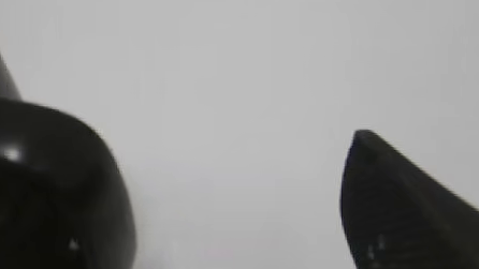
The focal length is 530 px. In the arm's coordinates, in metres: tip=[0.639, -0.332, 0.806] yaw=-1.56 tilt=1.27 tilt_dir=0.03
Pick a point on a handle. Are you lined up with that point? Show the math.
Handle: at (92, 179)
Spot straight below the gripper: (217, 258)
Gap right in the image ≈ -0.019 m
Gap up in the image ≈ -0.019 m (as if seen from straight overhead; perspective puts the point's pixel above the landing spot)
Image right, in the arm's axes = (cos(yaw), sin(yaw)) = (cos(-1.56), sin(-1.56)) = (0.011, -1.000)
Image up, in the arm's axes = (-sin(yaw), cos(yaw)) = (1.000, 0.011)
Move = gap right × image right + gap up × image up = -0.019 × (0.011, -1.000) + (-0.019) × (1.000, 0.011) = (-0.019, 0.019) m
New position = tip + move = (0.639, -0.332) + (-0.019, 0.019) = (0.620, -0.313) m
Distance to move = √((-0.019)² + 0.019²) = 0.027 m
Lined up (within 0.02 m)? 0.027 ≥ 0.02, so no
